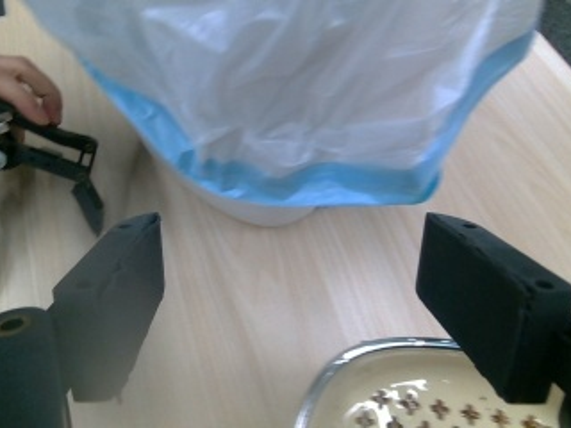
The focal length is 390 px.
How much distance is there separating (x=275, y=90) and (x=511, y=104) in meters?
0.325

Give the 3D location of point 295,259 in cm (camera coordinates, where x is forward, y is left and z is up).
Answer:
(30.0, -0.7, -3.5)

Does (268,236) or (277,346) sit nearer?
(277,346)

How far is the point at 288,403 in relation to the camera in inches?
10.21

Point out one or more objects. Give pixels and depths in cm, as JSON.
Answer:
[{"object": "blue-edged bag", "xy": [298, 107], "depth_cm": 15.1}]

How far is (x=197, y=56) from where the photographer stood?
11.9 centimetres

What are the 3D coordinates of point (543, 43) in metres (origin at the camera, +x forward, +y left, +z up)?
(0.411, -0.260, 0.173)

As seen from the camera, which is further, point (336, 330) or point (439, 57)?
point (336, 330)

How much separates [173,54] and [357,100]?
0.218 ft

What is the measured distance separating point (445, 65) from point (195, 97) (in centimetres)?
8.6

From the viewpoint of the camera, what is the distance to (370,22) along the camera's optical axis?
0.115 metres

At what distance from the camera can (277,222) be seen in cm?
29.9

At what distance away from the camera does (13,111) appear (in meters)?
0.233

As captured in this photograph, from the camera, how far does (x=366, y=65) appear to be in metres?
0.129

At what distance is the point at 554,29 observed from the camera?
1366 millimetres

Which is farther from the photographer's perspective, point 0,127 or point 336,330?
point 336,330

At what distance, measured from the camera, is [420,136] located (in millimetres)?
144
